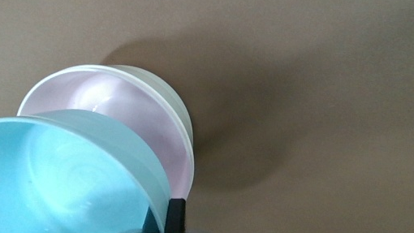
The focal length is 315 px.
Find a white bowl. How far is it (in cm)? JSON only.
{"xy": [177, 109], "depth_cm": 20.2}
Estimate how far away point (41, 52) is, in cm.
23.7
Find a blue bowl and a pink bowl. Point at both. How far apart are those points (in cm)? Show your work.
Blue bowl: pixel (41, 189), depth ~ 18.2 cm
Pink bowl: pixel (109, 100), depth ~ 21.9 cm
Gap in the image plane ~ 6.0 cm
Depth gap = 21.9 - 18.2 = 3.7 cm
Total distance = sqrt(gap in the image plane**2 + depth gap**2) = sqrt(6.0**2 + 3.7**2) = 7.0 cm
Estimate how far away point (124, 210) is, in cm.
18.5
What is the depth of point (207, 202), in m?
0.247
